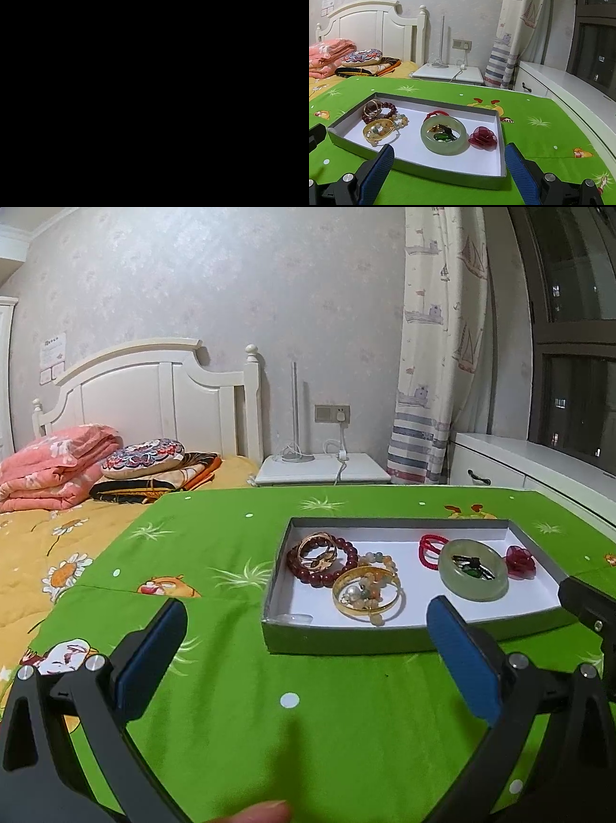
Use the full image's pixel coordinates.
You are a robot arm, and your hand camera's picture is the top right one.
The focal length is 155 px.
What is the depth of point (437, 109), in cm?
33.2
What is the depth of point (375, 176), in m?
0.08
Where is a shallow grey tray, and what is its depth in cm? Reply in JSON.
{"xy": [449, 176], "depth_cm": 17.7}
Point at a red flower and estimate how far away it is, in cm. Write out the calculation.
Pixel: (483, 136)
Edges: (481, 148), (486, 127)
Size in pixels = sqrt((486 - 481)^2 + (148 - 127)^2) = 22 px
Real size: about 3.7 cm
Depth = focal length * real size / size in pixels = 155 * 3.7 / 22 = 26.1 cm
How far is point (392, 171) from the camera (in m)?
0.20
